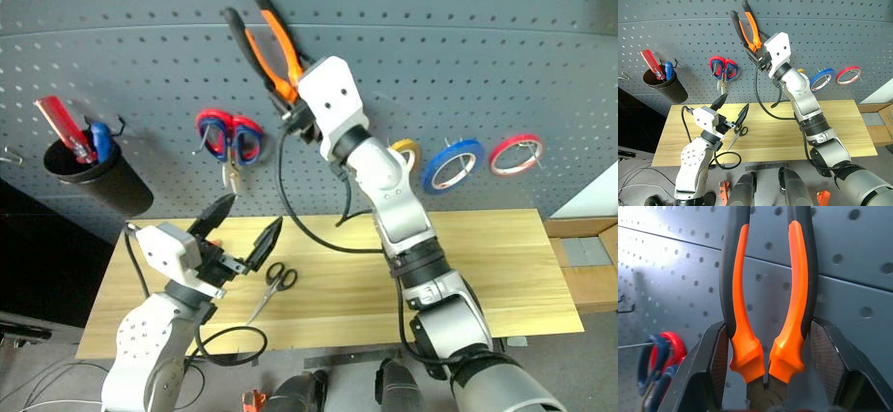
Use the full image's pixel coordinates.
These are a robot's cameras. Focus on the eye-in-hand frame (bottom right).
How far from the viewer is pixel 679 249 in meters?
0.188

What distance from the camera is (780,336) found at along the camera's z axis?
88 millimetres

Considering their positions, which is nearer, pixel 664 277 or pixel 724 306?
pixel 724 306

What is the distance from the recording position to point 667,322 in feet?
0.670

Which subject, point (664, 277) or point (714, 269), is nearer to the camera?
point (714, 269)

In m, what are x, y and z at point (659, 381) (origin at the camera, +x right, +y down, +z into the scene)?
(-0.098, 0.076, 0.174)

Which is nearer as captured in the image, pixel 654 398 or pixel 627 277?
pixel 654 398

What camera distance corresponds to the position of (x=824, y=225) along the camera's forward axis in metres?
0.104

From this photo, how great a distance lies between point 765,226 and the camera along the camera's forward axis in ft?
0.418

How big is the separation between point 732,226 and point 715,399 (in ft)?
0.257

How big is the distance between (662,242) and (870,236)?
0.220 metres

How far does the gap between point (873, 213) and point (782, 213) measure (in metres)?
0.055

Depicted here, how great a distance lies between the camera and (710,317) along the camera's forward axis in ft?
0.518

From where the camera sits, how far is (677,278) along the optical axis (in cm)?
18.9

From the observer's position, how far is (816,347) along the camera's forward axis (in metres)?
0.086

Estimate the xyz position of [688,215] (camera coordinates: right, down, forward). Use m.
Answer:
(-0.070, -0.099, 0.179)

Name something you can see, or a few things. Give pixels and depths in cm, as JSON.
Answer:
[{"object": "pliers", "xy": [798, 274], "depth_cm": 8.2}]

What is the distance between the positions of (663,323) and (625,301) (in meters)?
0.142
